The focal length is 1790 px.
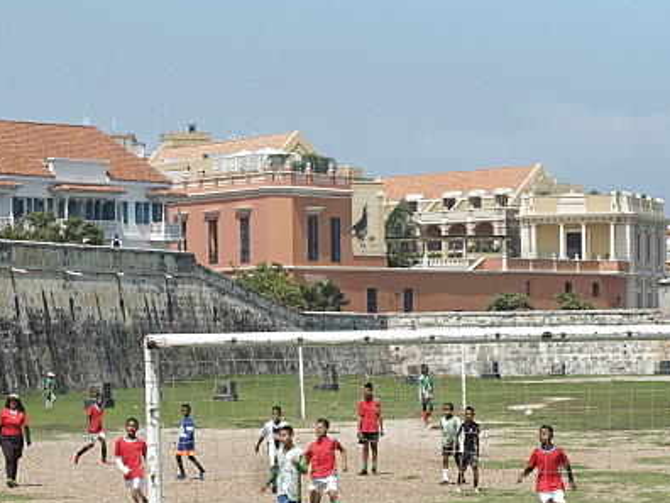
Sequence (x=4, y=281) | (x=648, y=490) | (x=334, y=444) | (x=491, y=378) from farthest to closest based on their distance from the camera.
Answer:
(x=4, y=281) > (x=491, y=378) > (x=648, y=490) > (x=334, y=444)

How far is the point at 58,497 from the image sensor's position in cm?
2938

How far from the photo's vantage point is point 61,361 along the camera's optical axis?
64908 millimetres

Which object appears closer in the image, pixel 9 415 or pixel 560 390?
pixel 9 415

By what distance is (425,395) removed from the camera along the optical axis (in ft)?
132

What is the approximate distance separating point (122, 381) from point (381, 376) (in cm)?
1577

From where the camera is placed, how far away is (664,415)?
123 ft

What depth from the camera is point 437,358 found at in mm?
57680

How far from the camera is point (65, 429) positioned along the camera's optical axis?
155 feet

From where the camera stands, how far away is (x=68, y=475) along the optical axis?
110ft

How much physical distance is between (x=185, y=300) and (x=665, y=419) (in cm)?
3704

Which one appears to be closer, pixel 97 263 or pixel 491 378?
pixel 491 378

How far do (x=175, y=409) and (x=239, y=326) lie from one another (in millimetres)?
28987

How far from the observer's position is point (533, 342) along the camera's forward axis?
1477 centimetres

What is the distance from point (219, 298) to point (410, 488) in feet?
142

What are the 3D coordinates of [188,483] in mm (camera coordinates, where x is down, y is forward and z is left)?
(3973, 30546, 2507)

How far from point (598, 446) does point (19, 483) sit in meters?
11.4

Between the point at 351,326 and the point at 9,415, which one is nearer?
the point at 9,415

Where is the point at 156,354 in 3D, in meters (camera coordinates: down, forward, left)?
(0.80, 13.85, 1.39)

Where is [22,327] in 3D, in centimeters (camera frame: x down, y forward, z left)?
(273, 6351, 1118)

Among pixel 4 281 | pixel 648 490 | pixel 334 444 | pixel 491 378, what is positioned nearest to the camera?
pixel 334 444

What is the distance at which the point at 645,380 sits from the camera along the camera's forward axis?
40516 mm

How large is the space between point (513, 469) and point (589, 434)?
15.1 ft
